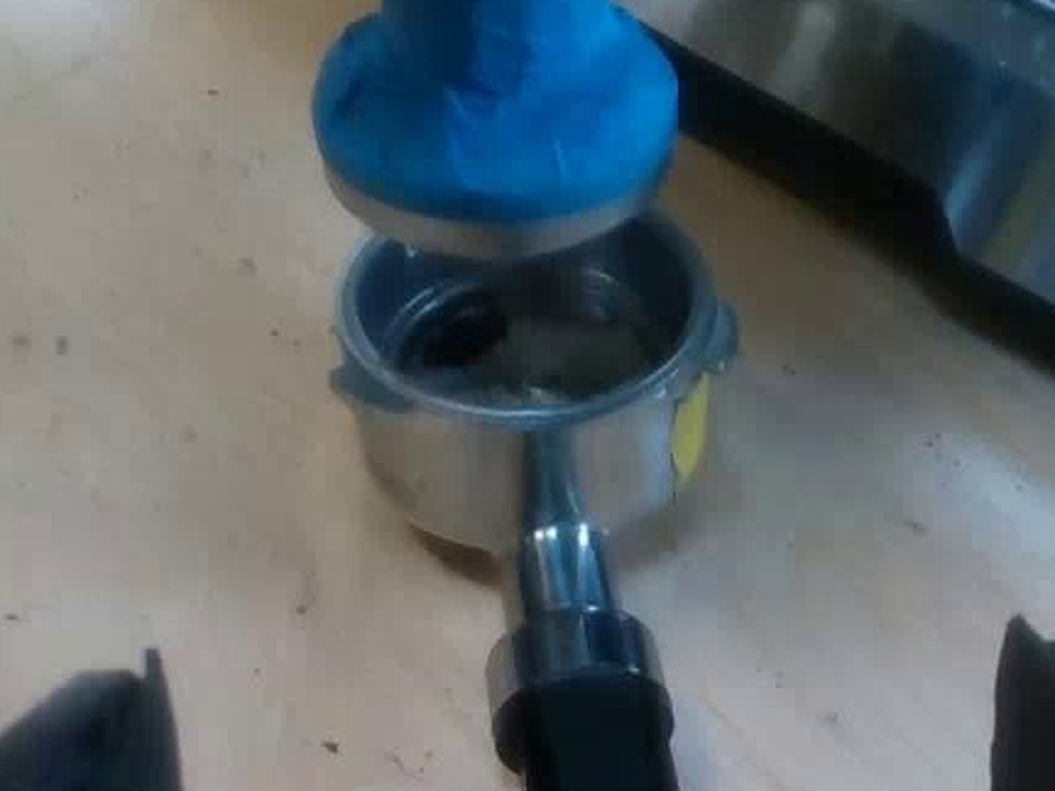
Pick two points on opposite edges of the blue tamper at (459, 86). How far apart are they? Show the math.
Real size ~ 4.5 cm
Edges: (320, 142), (626, 19)
Size in the image = sqrt((626 - 320)**2 + (142 - 19)**2) = 330 px
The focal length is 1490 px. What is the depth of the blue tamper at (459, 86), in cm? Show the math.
Distance from the camera = focal length * real size / size in the image = 1490 * 4.5 / 330 = 20.3 cm
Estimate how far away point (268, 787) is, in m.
0.221
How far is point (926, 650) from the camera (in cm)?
24.4
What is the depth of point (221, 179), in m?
0.303
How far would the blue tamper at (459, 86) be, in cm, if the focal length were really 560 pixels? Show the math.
Distance from the camera = focal length * real size / size in the image = 560 * 4.5 / 330 = 7.6 cm
